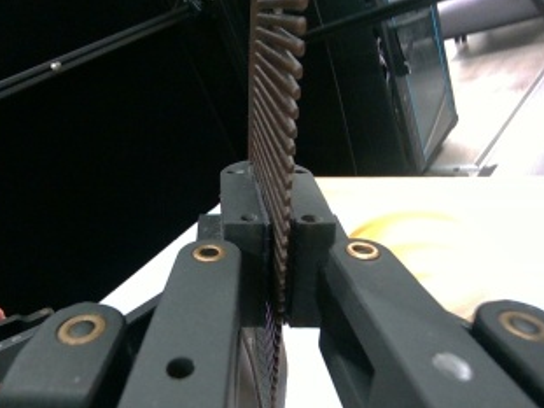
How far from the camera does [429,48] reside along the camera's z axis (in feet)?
5.829

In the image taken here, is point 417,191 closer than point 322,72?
Yes

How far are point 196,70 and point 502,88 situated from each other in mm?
1947

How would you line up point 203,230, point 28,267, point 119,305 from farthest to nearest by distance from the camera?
point 28,267
point 119,305
point 203,230

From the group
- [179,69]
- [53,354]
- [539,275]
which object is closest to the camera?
[53,354]

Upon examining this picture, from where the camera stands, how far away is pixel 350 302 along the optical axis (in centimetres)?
6.9

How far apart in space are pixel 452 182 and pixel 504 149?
1.559 m

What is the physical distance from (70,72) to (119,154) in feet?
0.906

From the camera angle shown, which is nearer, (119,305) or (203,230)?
(203,230)

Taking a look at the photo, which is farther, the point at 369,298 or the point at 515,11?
the point at 515,11

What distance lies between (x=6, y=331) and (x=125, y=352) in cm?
21.0

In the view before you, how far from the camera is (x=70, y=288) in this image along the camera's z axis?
1126mm

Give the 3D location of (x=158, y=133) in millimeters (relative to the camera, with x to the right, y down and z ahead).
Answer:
(-387, -238, 1258)

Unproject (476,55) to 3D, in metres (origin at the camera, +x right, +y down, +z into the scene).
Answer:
(1.575, -1.154, 3.093)

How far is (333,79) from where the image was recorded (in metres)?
1.343

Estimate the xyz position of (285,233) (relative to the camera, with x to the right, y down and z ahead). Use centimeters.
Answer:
(0.3, 0.6, 8.0)

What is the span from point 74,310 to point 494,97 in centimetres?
268.4

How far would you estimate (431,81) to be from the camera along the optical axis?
1868 mm

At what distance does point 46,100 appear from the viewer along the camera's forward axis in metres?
1.009

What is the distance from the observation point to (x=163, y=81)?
49.08 inches

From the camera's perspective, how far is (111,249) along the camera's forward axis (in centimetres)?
119.8

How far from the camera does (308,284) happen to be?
89 millimetres

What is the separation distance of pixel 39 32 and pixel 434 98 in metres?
1.690
